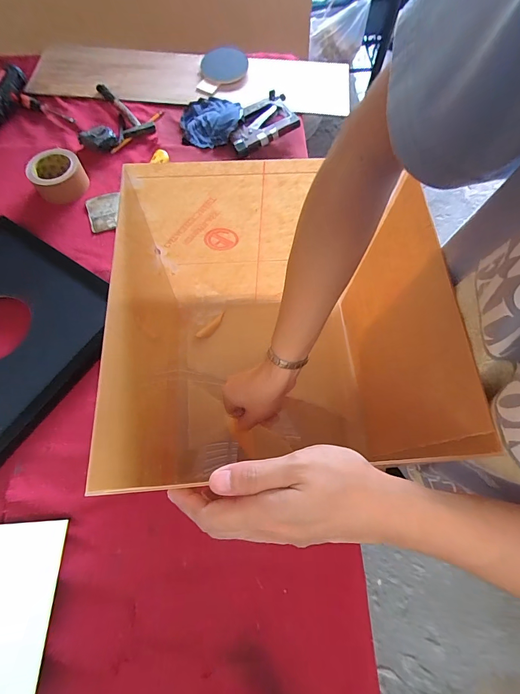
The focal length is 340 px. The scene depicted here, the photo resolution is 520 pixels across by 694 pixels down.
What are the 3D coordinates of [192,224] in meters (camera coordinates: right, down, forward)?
(-0.085, -0.155, 0.431)

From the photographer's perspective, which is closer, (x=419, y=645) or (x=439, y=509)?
(x=439, y=509)

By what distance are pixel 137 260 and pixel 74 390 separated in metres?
0.25

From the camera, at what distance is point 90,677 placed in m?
0.44

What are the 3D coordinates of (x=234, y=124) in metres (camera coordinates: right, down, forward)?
(-0.059, -0.513, 0.788)

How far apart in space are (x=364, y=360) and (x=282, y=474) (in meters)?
0.37

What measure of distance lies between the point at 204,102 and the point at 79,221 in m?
0.44

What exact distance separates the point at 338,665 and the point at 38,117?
4.014 feet

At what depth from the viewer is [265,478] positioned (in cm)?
22.5

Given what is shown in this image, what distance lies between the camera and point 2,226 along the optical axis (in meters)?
0.67

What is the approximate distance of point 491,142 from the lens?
19.3cm

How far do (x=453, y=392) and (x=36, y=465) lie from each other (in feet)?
1.91

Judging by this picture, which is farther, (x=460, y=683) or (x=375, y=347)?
(x=460, y=683)

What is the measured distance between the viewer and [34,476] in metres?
0.52

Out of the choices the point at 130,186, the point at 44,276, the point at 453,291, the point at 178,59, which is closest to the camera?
the point at 453,291

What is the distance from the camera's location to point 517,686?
3.444 feet

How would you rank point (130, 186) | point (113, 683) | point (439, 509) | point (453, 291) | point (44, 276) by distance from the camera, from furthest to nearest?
point (44, 276) > point (113, 683) > point (130, 186) > point (453, 291) > point (439, 509)

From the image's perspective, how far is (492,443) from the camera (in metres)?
0.26

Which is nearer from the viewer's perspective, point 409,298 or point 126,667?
point 409,298

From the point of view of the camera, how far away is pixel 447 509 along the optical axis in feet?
0.72

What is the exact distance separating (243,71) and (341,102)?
0.31 metres

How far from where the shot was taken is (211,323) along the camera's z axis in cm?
59.9

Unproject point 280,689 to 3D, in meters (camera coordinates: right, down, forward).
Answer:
(0.026, 0.443, 0.442)
